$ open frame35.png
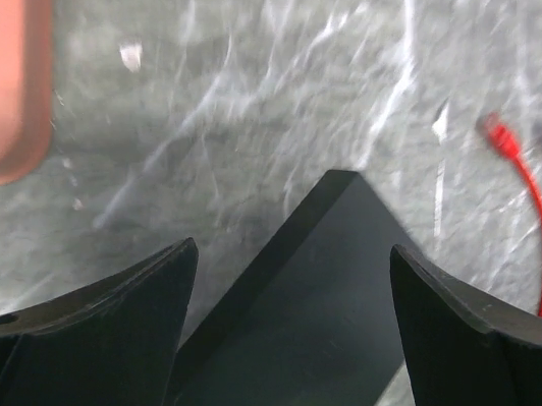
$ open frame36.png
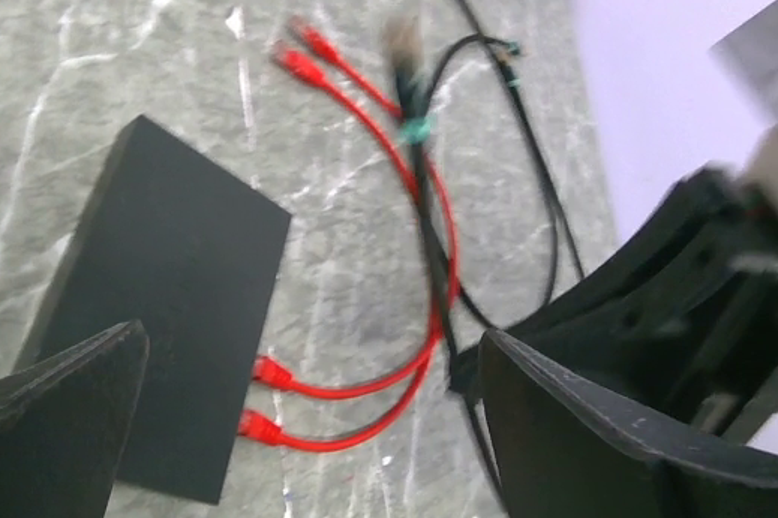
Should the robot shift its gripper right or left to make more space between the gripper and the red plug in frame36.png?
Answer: Right.
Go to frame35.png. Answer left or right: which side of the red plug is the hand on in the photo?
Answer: Left.
